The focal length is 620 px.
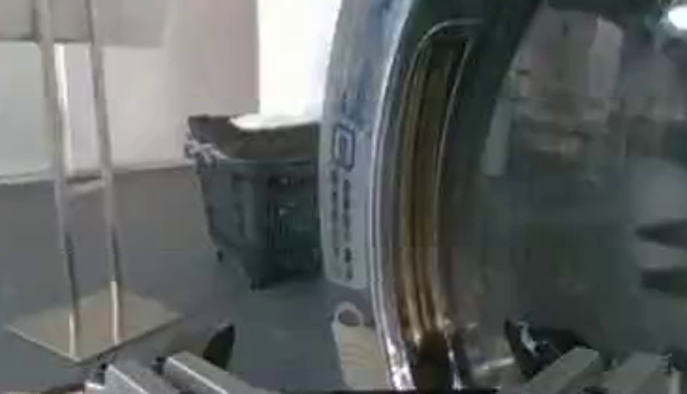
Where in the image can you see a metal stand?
(77,115)

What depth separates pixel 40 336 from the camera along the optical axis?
4.530 ft

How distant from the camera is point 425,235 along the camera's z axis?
1.184 ft

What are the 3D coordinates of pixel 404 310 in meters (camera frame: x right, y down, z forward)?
(0.035, 0.065, 0.357)

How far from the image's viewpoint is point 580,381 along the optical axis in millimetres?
151

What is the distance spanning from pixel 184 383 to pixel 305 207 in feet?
4.918

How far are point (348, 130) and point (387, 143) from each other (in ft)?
0.096

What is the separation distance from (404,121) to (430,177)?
38 millimetres

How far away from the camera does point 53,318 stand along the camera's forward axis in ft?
4.802

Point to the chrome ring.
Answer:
(376, 115)

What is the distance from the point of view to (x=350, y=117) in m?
0.356

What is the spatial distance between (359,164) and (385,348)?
10.5 cm

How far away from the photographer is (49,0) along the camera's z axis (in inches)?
48.91

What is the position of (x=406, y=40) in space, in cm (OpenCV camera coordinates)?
(3.2, -8.1, 32.0)

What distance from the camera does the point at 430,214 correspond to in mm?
360

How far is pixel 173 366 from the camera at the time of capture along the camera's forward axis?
0.155 m
